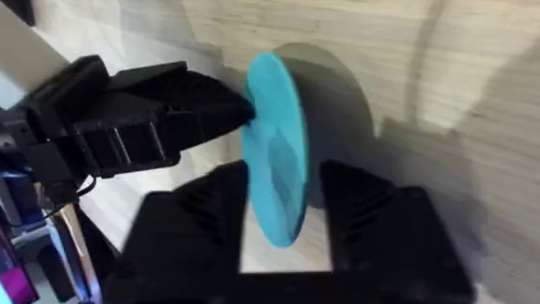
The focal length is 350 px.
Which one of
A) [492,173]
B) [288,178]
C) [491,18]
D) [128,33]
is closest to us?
[491,18]

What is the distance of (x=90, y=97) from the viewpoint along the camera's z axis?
21.9 cm

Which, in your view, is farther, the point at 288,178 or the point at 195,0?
the point at 195,0

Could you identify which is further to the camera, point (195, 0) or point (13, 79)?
point (195, 0)

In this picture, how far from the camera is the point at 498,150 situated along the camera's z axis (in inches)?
5.72

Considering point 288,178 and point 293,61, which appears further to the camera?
point 293,61

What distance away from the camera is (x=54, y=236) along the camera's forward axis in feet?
5.405

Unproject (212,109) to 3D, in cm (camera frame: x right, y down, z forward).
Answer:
(-3.6, -2.7, 21.8)

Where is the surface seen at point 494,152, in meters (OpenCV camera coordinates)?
(0.097, 0.000, 0.147)

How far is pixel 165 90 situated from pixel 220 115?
0.155ft

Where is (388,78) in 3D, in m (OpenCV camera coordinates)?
(0.059, -0.036, 0.169)

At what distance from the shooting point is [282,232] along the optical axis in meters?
0.196

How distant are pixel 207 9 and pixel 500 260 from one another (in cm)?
23.3

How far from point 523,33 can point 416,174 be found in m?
0.079

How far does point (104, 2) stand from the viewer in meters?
0.358

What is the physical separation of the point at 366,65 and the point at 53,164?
0.180 meters

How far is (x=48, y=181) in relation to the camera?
0.675ft

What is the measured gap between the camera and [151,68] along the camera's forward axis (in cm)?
25.8

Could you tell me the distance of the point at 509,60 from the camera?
13.1cm

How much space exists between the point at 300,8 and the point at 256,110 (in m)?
0.071

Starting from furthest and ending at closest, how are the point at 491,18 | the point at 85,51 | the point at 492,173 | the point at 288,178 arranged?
the point at 85,51 → the point at 288,178 → the point at 492,173 → the point at 491,18

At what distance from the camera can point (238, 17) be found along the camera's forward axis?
228 millimetres
